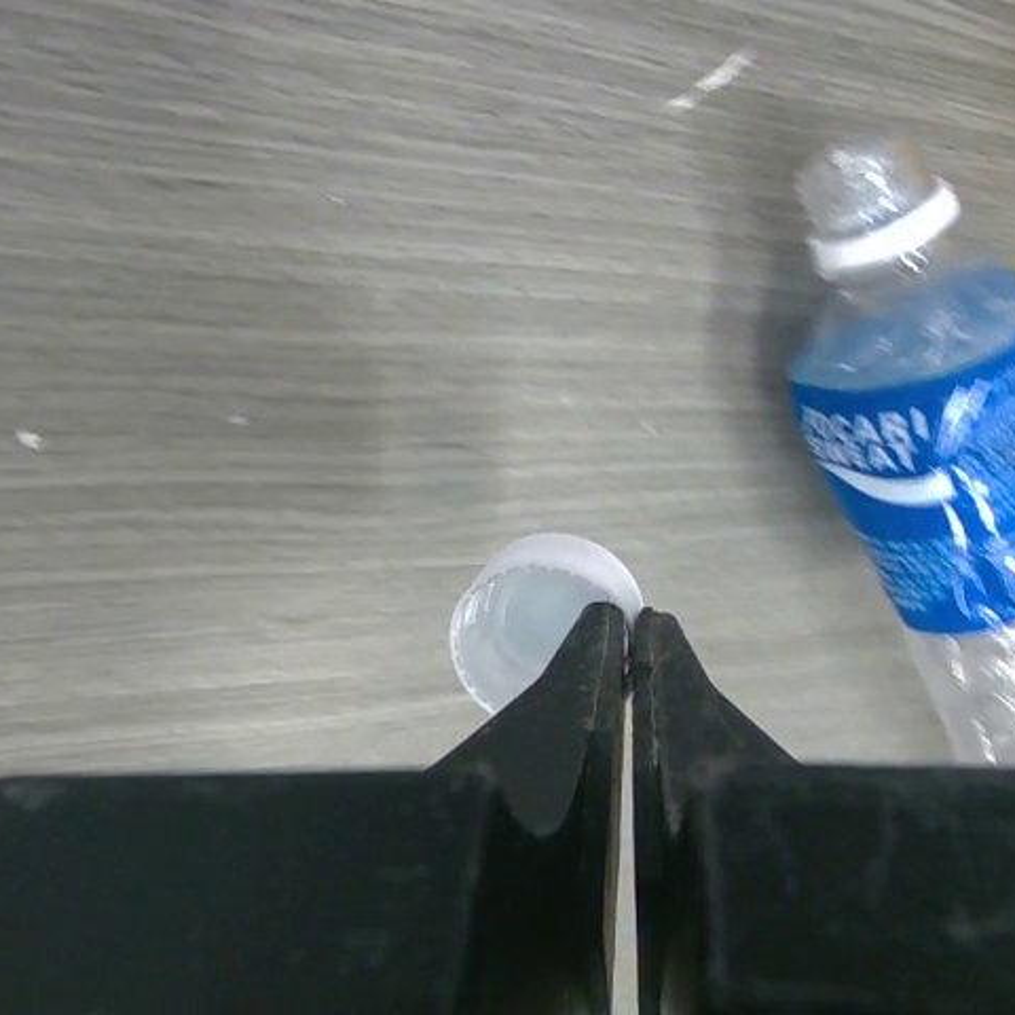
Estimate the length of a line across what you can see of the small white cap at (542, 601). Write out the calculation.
Physical size ≈ 3.2 cm
Opposite edges: (454, 659), (614, 555)
Size in the image = √((614 - 454)² + (659 - 555)²) = 191 px
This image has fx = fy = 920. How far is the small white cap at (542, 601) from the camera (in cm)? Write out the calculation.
Distance from the camera = focal length × physical size / size in the image = 920 × 3.2 / 191 = 15.4 cm
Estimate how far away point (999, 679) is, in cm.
23.0
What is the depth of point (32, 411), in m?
0.170
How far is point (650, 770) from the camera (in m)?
0.080
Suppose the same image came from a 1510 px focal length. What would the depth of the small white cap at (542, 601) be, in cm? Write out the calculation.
Distance from the camera = focal length × physical size / size in the image = 1510 × 3.2 / 191 = 25.3 cm
